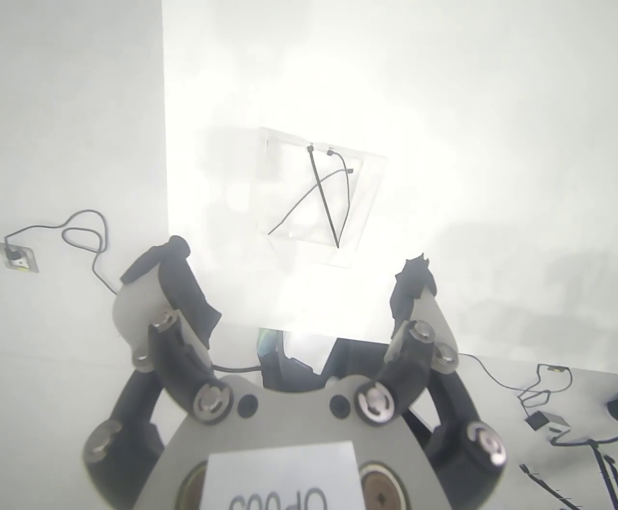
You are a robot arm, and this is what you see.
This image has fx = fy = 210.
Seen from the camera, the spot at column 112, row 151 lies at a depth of 0.791 meters.
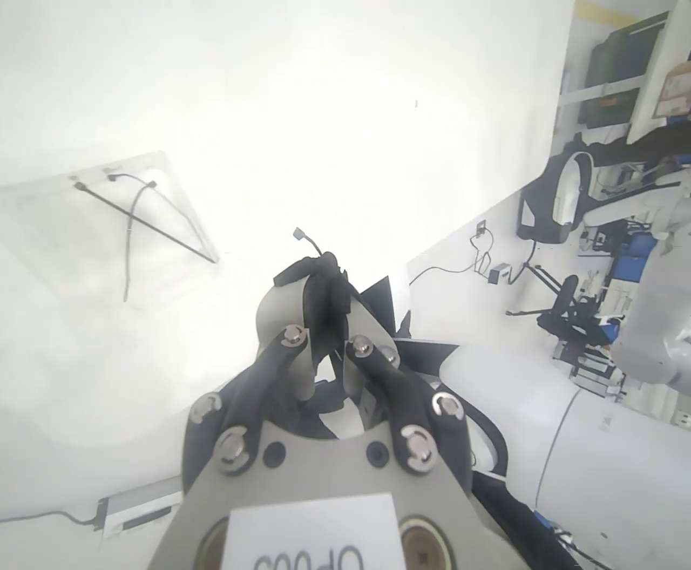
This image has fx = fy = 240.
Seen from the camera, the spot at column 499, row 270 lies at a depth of 2.267 meters.
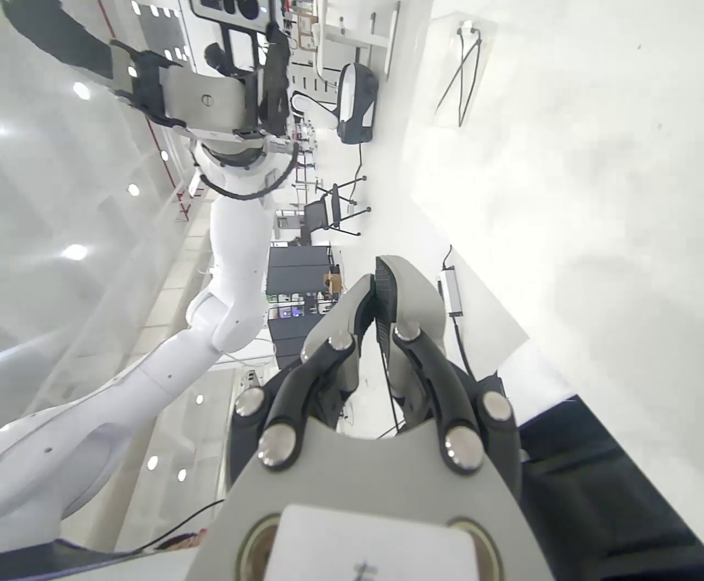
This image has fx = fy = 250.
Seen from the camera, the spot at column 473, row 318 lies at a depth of 1.252 meters.
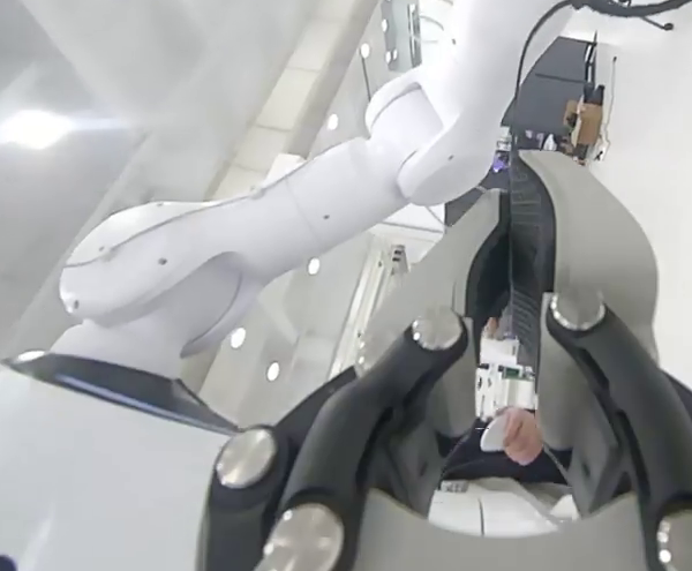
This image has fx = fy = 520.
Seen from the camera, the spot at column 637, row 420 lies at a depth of 0.066 meters.
